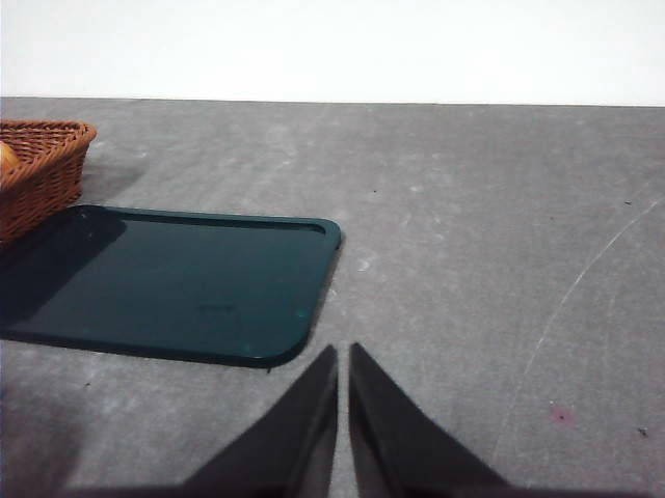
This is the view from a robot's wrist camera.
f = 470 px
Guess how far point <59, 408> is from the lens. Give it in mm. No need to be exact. around 257 millimetres
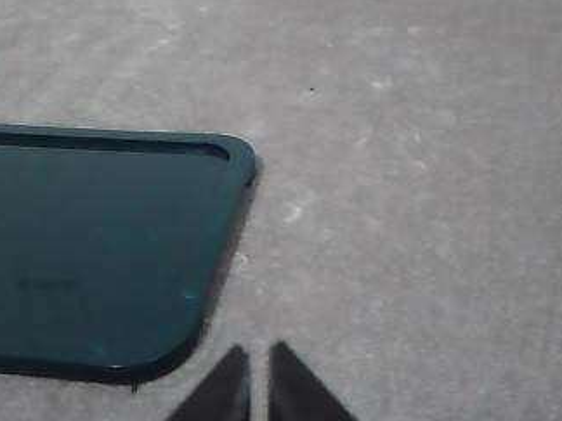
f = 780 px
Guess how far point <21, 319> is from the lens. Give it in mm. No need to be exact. around 299 millimetres
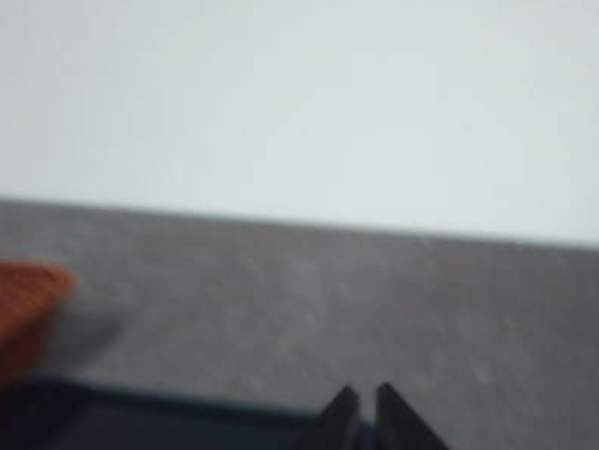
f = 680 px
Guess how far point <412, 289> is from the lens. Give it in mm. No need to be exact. around 637 millimetres
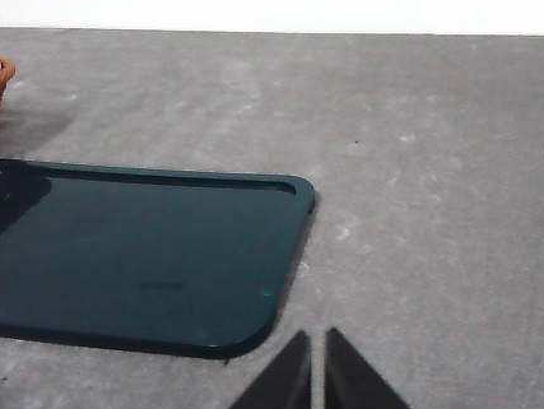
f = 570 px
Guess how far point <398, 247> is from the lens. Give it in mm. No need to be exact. around 339 millimetres
